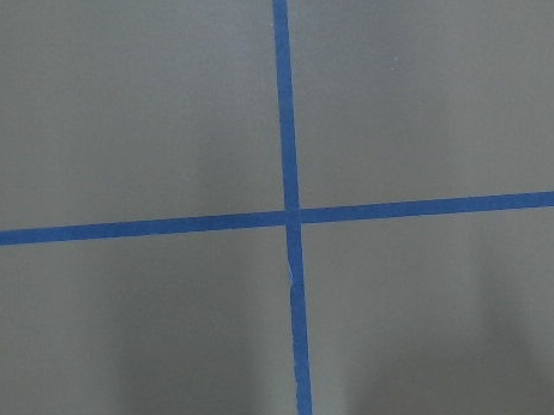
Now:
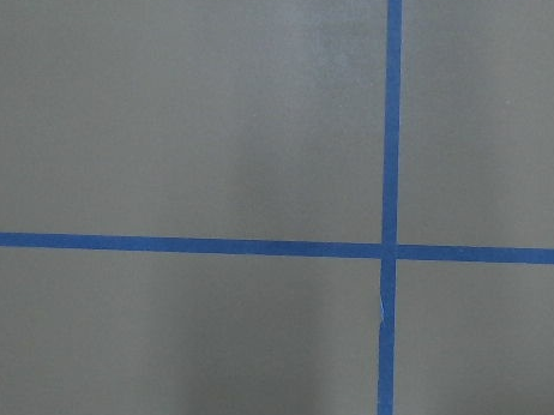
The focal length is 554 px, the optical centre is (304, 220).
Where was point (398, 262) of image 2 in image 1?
[303, 226]
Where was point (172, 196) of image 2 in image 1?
[70, 183]
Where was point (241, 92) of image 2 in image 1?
[131, 72]
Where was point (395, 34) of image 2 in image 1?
[280, 0]
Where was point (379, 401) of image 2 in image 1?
[295, 363]
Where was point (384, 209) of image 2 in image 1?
[284, 176]
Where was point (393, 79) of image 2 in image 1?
[283, 46]
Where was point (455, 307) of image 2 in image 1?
[360, 265]
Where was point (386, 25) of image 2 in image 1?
out of view
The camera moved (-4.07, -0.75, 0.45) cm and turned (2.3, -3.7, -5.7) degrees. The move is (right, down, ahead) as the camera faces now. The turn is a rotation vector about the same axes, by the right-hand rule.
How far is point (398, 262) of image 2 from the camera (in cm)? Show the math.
In image 1: (303, 226)
Lens distortion: small
Corrected for the turn = (303, 226) rotated by (-2.3, 3.7, 5.7) degrees = (337, 250)
Shift in x = 337 − 398 = -61 px
Pixels from centre = 337 − 304 = 33 px
Depth = (focal length × move right − pixels from centre × move ahead) / shift = (554 × (-4.07) − 33 × 0.45) / (-61) = (-2254.78 − 14.85) / (-61) = -2269.63 / (-61) = 37.2 cm
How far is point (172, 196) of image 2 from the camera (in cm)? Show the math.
In image 1: (70, 183)
Lens distortion: small
Corrected for the turn = (70, 183) rotated by (-2.3, 3.7, 5.7) degrees = (115, 185)
Shift in x = 115 − 172 = -57 px
Pixels from centre = 115 − 304 = -189 px
Depth = (focal length × move right − pixels from centre × move ahead) / shift = (554 × (-4.07) − (-189) × 0.45) / (-57) = (-2254.78 − (-85.05)) / (-57) = -2169.73 / (-57) = 38.1 cm
